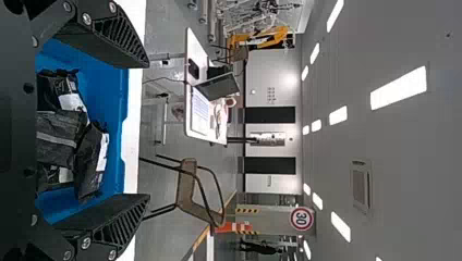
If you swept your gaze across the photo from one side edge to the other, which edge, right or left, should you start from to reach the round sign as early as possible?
right
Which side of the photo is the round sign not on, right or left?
left
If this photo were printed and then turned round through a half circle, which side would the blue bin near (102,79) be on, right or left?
right
